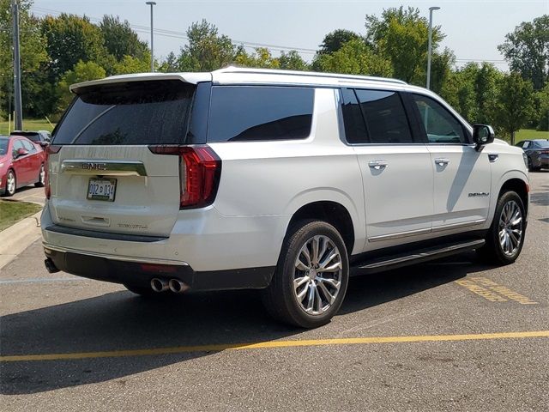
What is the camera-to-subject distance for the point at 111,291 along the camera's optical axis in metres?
6.20

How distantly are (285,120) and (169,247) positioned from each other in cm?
139

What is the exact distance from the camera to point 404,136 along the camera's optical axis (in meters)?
5.80

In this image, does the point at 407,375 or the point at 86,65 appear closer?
the point at 407,375

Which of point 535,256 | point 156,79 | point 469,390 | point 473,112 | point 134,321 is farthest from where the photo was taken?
point 473,112

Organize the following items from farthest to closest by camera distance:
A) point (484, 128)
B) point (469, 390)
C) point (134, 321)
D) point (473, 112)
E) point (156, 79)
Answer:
1. point (473, 112)
2. point (484, 128)
3. point (134, 321)
4. point (156, 79)
5. point (469, 390)

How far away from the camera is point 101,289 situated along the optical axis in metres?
6.27

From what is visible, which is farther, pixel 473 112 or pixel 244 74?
pixel 473 112

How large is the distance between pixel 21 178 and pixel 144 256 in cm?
1216

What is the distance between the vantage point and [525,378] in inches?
153

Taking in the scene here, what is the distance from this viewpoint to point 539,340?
4.62 m

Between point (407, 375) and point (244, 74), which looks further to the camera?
point (244, 74)

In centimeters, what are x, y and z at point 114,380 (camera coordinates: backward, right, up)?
(-388, -101, -110)

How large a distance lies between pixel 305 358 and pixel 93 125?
7.83 feet

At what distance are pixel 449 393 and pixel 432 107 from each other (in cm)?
344

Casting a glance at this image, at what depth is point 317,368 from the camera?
4059 millimetres

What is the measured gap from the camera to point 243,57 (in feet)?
147

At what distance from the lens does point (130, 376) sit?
13.0 ft

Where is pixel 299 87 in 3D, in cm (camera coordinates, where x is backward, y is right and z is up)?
(-498, 21, 96)

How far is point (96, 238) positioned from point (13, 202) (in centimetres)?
868

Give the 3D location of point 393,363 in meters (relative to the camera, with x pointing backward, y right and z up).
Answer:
(-4.15, 0.80, -1.06)

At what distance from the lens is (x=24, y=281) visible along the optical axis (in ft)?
21.9

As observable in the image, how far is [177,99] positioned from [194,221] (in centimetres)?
90
